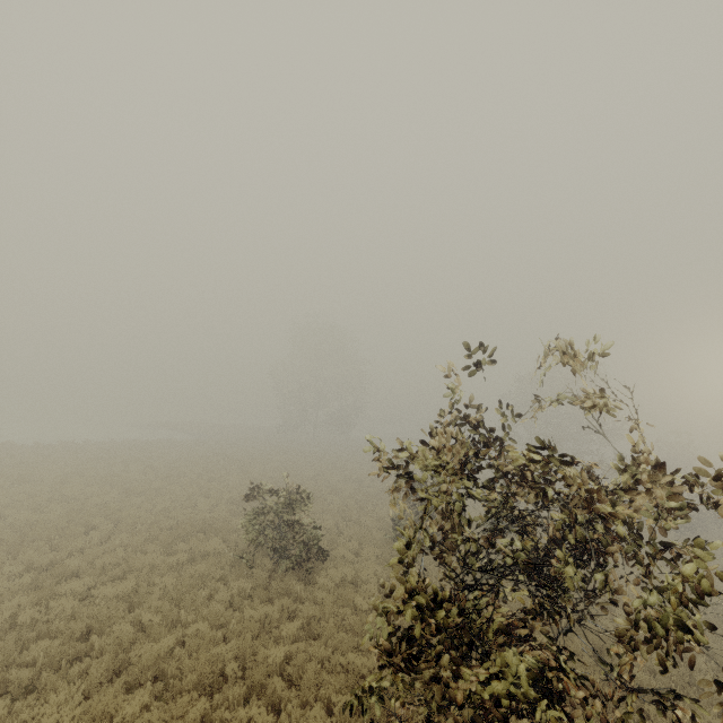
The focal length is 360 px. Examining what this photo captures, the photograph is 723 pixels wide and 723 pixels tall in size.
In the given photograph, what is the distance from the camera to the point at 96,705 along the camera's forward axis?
640 centimetres

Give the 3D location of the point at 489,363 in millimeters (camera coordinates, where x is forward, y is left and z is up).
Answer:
(4223, -1498, -20)

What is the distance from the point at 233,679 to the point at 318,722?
2356mm

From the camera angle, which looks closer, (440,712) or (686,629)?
(686,629)

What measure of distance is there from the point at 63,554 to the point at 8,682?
5398mm

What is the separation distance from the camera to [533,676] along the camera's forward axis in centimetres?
336

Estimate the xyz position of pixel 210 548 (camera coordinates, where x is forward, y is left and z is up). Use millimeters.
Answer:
(12750, 5319, -6594)

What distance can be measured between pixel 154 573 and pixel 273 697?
6002 mm

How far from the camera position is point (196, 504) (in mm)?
19016

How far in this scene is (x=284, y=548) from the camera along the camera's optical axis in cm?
1212

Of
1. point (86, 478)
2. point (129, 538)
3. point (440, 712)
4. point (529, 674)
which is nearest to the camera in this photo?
point (529, 674)

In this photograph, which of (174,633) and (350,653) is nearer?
(350,653)

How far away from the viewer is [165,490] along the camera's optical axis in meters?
19.5

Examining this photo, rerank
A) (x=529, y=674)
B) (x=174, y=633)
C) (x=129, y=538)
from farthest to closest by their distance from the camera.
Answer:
(x=129, y=538) > (x=174, y=633) > (x=529, y=674)

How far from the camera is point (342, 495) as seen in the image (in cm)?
2306

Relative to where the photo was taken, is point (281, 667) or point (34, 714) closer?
point (34, 714)

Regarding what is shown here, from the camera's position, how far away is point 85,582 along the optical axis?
10.0 meters

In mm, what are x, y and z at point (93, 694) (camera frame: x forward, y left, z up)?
(6707, 4978, -6173)

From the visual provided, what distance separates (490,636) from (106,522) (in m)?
15.8
